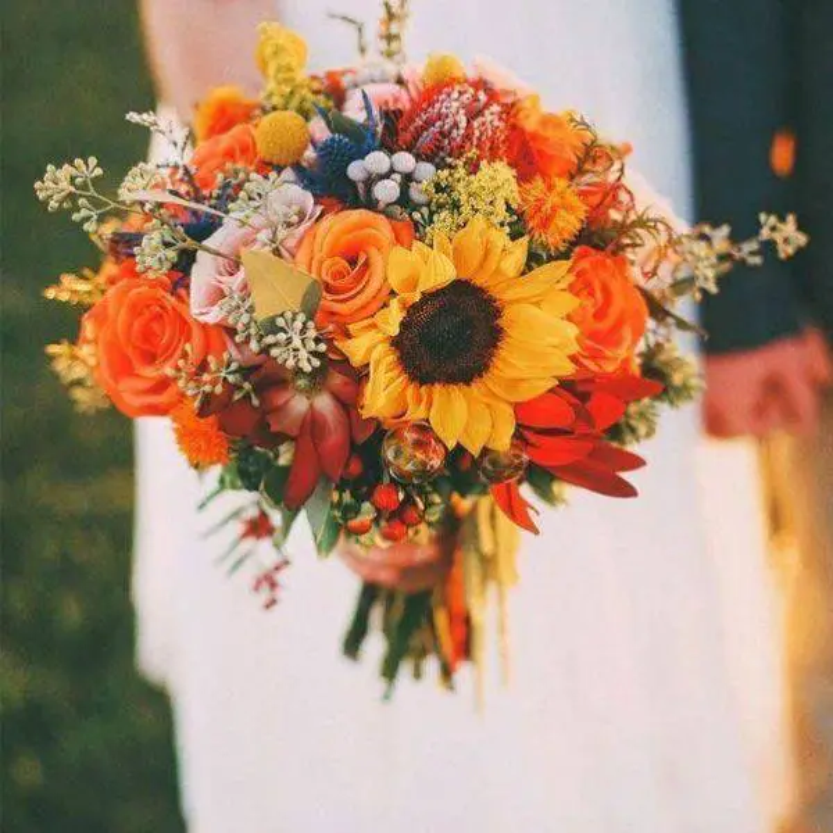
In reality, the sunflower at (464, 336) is 0.109 metres wide.
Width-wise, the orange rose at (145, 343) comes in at 0.063 metres.
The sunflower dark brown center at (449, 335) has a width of 0.050 metres.
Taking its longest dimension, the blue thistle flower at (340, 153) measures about 0.050 metres.
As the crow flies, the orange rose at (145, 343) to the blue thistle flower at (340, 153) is 0.124 metres.
